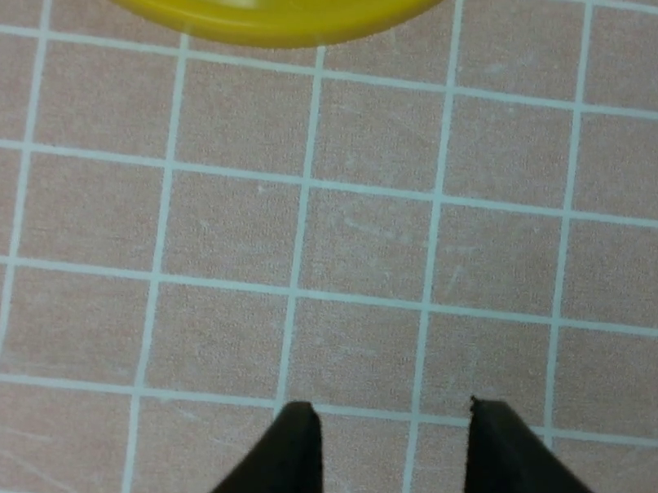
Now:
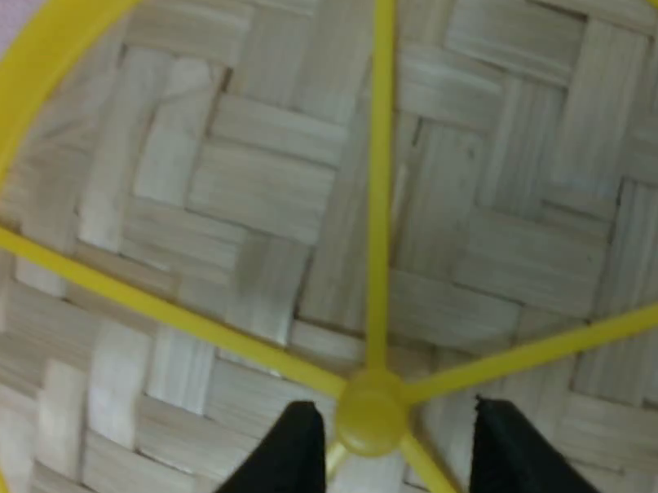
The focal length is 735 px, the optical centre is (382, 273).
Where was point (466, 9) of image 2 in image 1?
out of view
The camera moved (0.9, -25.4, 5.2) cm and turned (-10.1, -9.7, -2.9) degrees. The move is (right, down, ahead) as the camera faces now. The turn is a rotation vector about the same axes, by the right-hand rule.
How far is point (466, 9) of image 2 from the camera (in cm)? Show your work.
Same point in image 1: out of view, so can't triangulate
Estimated depth: about 15.4 cm
